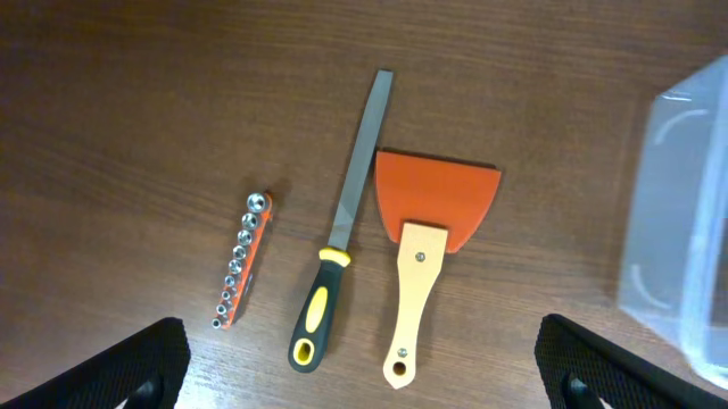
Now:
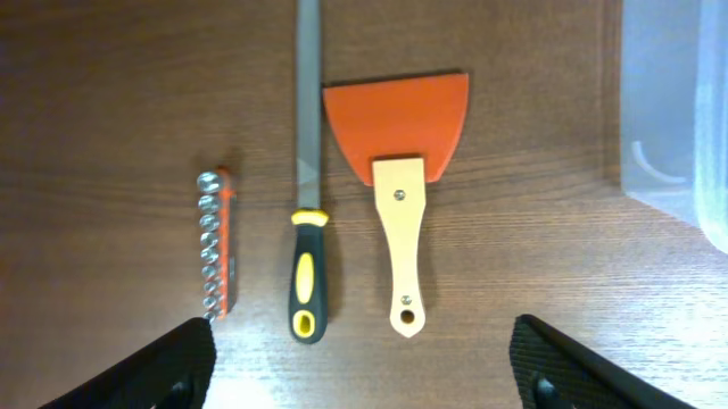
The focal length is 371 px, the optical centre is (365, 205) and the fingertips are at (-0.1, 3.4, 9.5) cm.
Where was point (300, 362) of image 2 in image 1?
[285, 390]
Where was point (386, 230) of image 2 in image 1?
[400, 284]
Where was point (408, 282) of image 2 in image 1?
[408, 336]
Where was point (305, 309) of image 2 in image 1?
[308, 338]
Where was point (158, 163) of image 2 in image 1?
[212, 173]
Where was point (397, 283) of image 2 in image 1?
[398, 335]
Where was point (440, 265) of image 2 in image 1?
[439, 328]
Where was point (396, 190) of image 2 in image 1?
[419, 252]
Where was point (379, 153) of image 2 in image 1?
[411, 217]
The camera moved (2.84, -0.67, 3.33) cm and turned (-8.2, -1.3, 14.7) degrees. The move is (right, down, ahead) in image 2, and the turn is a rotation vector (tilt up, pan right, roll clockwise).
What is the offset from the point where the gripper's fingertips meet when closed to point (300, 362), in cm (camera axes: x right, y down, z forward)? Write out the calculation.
Match in image 1: (285, 390)
Lens distortion: small
Without the rotation = (285, 390) rotated by (8.2, 1.3, -14.7) degrees = (338, 340)
Disparity in x = 338 - 300 = 38 px
Pixels from centre = 338 - 365 = -27 px
Depth = (focal length * move right - pixels from centre * move ahead) / disparity = (371 * 2.84 - (-27) * 3.33) / 38 = (1053.64 - (-89.91)) / 38 = 1143.55 / 38 = 30.1 cm
Right of the camera = (x - centre x) * depth / focal length = (300 - 365) * 30.1 / 371 = -5.3 cm
Down from the camera = (y - centre y) * depth / focal length = (362 - 205) * 30.1 / 371 = 12.7 cm
Offset = (right, down, depth) - fingertips = (-5.3, 12.7, 30.1) - (-0.1, 3.4, 9.5) = (-5.2, 9.3, 20.6) cm
Between the fingers? no
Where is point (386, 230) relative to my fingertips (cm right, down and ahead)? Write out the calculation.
Match in image 1: (400, 284)
Lens distortion: small
Without the rotation = (400, 284) rotated by (8.2, 1.3, -14.7) degrees = (420, 218)
Disparity in x = 420 - 386 = 34 px
Pixels from centre = 420 - 365 = 55 px
Depth = (focal length * move right - pixels from centre * move ahead) / disparity = (371 * 2.84 - 55 * 3.33) / 34 = (1053.64 - 183.15) / 34 = 870.49 / 34 = 25.6 cm
Right of the camera = (x - centre x) * depth / focal length = (386 - 365) * 25.6 / 371 = 1.4 cm
Down from the camera = (y - centre y) * depth / focal length = (230 - 205) * 25.6 / 371 = 1.7 cm
Offset = (right, down, depth) - fingertips = (1.4, 1.7, 25.6) - (-0.1, 3.4, 9.5) = (1.5, -1.7, 16.1) cm
Between the fingers? no
